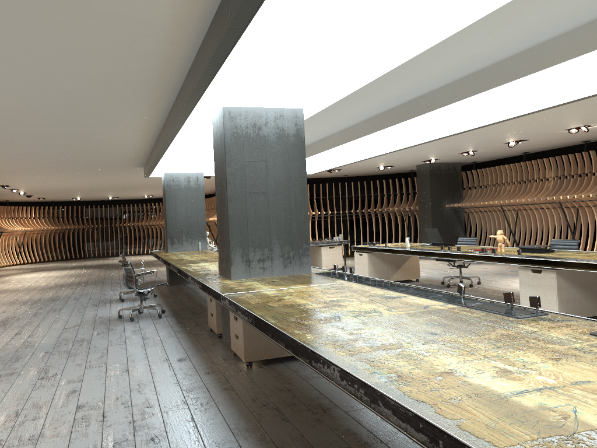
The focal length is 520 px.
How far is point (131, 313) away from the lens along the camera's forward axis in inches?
291

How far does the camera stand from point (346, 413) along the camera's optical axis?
3.50m

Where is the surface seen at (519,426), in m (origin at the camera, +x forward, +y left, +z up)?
(1.38, -0.59, -0.57)

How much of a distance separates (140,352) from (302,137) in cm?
288

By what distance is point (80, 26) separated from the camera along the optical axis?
3679 mm

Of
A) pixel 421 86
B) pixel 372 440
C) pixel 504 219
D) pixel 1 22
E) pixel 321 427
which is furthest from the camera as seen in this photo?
pixel 504 219

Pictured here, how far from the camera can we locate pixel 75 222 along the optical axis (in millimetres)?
24201

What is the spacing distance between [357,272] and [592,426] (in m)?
8.91

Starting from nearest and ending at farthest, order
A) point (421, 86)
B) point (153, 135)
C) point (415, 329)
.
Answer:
point (415, 329) < point (421, 86) < point (153, 135)

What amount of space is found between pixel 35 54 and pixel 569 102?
5614mm

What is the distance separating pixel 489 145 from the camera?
37.8 ft

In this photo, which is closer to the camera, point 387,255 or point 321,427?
point 321,427

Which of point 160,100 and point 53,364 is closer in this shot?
point 53,364

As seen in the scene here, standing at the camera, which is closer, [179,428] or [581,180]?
[179,428]

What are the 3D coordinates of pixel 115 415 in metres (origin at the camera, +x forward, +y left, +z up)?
(3.69, 1.31, -1.43)

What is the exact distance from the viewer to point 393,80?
18.2ft

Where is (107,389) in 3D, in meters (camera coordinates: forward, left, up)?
(4.28, 1.58, -1.45)

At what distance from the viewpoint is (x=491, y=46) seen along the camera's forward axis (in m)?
4.55

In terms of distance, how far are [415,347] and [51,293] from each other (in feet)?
35.7

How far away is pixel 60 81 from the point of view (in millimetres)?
5009

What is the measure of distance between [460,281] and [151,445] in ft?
24.0

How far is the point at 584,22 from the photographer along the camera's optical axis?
160 inches

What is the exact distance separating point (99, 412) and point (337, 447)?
1842mm
